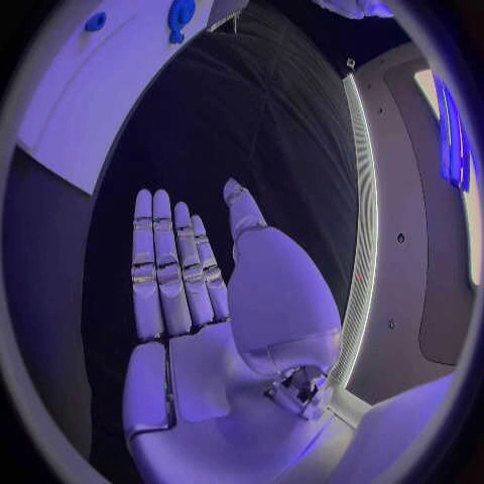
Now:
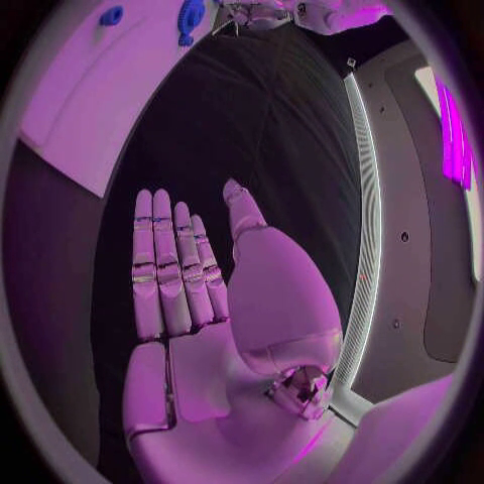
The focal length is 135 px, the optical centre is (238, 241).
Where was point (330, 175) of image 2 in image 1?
[327, 176]
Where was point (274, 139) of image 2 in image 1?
[271, 138]
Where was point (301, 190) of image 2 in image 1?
[298, 189]
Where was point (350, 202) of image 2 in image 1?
[347, 202]
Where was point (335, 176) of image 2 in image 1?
[332, 177]
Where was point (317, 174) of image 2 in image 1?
[314, 174]
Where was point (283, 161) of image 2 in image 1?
[280, 161]
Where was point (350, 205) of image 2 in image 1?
[347, 205]
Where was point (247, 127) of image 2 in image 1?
[244, 126]
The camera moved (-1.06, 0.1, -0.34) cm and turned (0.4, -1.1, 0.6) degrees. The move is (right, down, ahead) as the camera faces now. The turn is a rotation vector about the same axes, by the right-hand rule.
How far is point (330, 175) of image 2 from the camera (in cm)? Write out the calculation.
Same point in image 1: (327, 176)
Lens distortion: too large to triangulate
Depth by eye ≈ 84.6 cm
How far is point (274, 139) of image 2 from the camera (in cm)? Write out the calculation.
Same point in image 1: (271, 138)
Lens distortion: too large to triangulate
Depth by eye ≈ 64.8 cm
